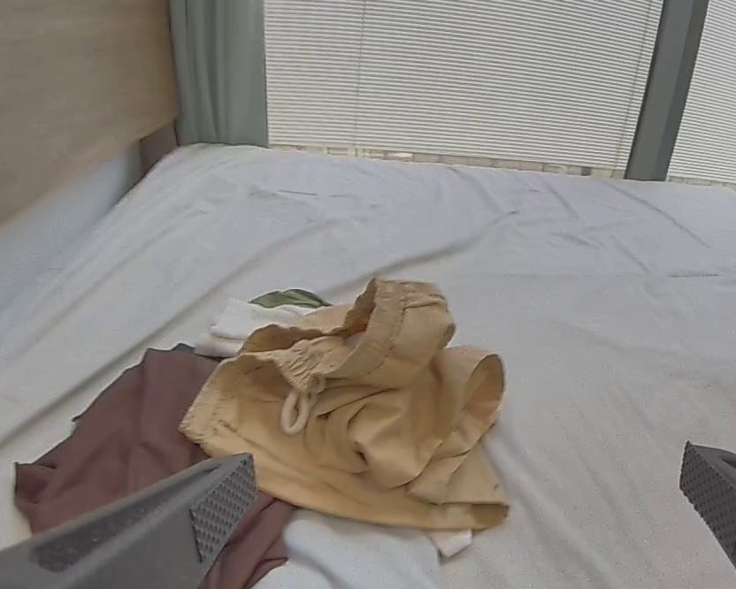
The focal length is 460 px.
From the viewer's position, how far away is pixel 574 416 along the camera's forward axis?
517 mm

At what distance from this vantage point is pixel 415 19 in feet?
4.20

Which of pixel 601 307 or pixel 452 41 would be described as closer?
pixel 601 307

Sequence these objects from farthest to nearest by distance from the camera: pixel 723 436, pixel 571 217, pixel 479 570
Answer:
1. pixel 571 217
2. pixel 723 436
3. pixel 479 570

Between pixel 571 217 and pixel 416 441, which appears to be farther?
pixel 571 217

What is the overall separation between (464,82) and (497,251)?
2.664 ft

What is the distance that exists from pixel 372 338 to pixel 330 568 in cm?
19.0

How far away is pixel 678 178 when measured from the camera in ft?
4.70

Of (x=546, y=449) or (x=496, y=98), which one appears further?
(x=496, y=98)

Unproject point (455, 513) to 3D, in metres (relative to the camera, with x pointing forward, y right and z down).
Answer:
(0.400, 0.073, 0.202)

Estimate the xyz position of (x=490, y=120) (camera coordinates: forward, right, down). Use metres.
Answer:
(1.451, 0.409, -0.593)

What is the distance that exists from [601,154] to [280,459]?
159.9 cm

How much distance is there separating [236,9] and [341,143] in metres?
0.55

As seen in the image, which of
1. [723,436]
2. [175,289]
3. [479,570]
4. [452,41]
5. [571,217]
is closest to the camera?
[479,570]

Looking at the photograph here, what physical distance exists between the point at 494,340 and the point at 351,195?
571 mm

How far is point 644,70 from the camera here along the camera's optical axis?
1330 millimetres

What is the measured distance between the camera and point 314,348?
0.46 metres

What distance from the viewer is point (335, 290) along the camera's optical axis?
0.72 metres

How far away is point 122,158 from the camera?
3.741 ft

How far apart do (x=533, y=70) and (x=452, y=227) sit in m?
0.83

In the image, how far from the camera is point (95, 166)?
880 millimetres

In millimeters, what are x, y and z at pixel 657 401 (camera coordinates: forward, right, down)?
(527, 374, 153)

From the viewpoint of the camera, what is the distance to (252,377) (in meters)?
0.45
